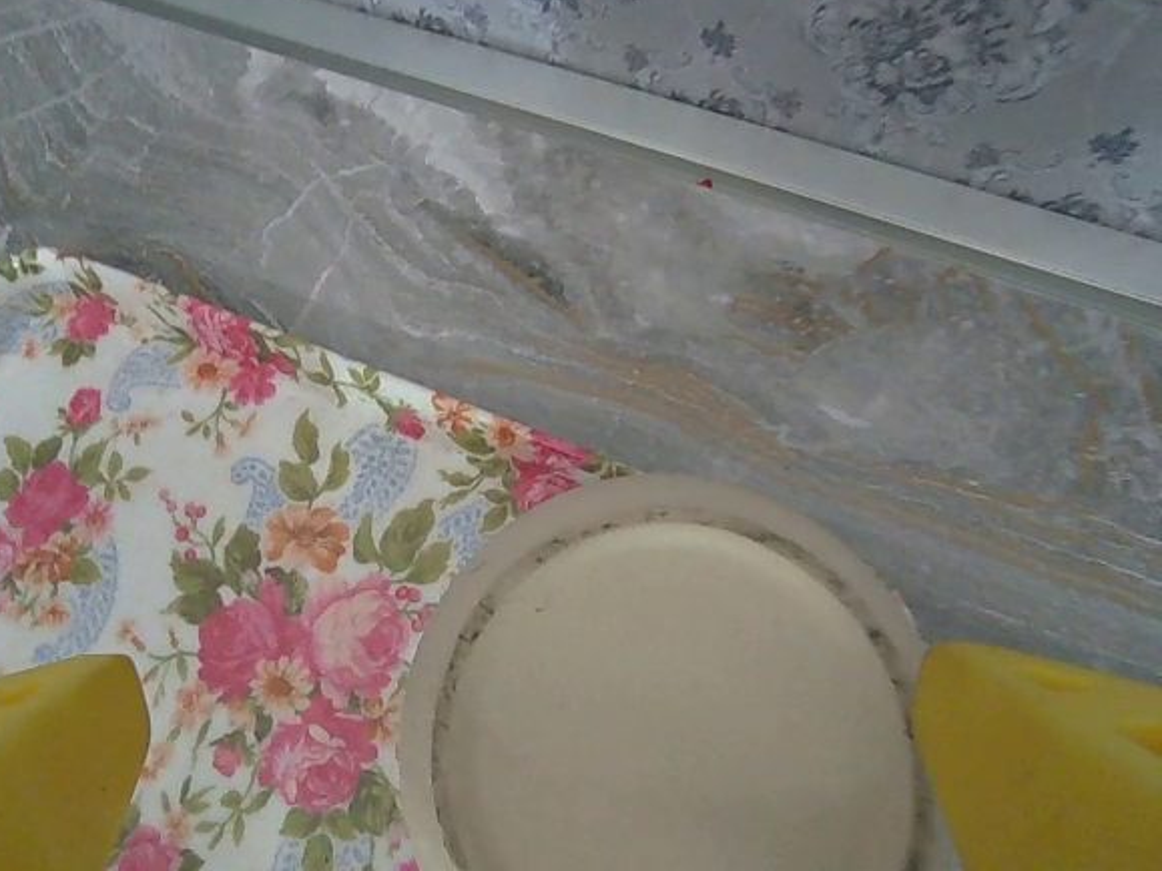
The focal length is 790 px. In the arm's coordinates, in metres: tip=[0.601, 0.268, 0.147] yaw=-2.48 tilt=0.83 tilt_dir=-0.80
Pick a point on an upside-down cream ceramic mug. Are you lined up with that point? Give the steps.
Upside-down cream ceramic mug: at (681, 713)
Where the gripper would land if it went straight down: (546, 689)
Error right in the picture ≈ 0.019 m
Error up in the picture ≈ -0.003 m
Picture right, in the arm's axes = (cos(yaw), sin(yaw)) = (cos(-2.48), sin(-2.48)) = (-0.789, -0.614)
Picture up, in the arm's axes = (-sin(yaw), cos(yaw)) = (0.614, -0.789)
Move = error right * picture right + error up * picture up = 0.019 * (-0.789, -0.614) + (-0.003) * (0.614, -0.789) = (-0.017, -0.009) m
Goal = tip + move = (0.601, 0.268) + (-0.017, -0.009) = (0.584, 0.259) m
Distance to move = sqrt((-0.017)^2 + (-0.009)^2) = 0.019 m
Lined up (within 0.02 m)? 0.019 < 0.02, so yes
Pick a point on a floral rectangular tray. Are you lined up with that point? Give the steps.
Floral rectangular tray: at (121, 452)
Where the gripper would land if it went straight down: (546, 689)
Error right in the picture ≈ -0.138 m
Error up in the picture ≈ 0.072 m
Picture right, in the arm's axes = (cos(yaw), sin(yaw)) = (cos(-2.48), sin(-2.48)) = (-0.789, -0.614)
Picture up, in the arm's axes = (-sin(yaw), cos(yaw)) = (0.614, -0.789)
Move = error right * picture right + error up * picture up = -0.138 * (-0.789, -0.614) + 0.072 * (0.614, -0.789) = (0.153, 0.028) m
Goal = tip + move = (0.601, 0.268) + (0.153, 0.028) = (0.754, 0.296) m
Distance to move = sqrt(0.153^2 + 0.028^2) = 0.156 m
Lined up (within 0.02 m)? 0.156 >= 0.02, so no
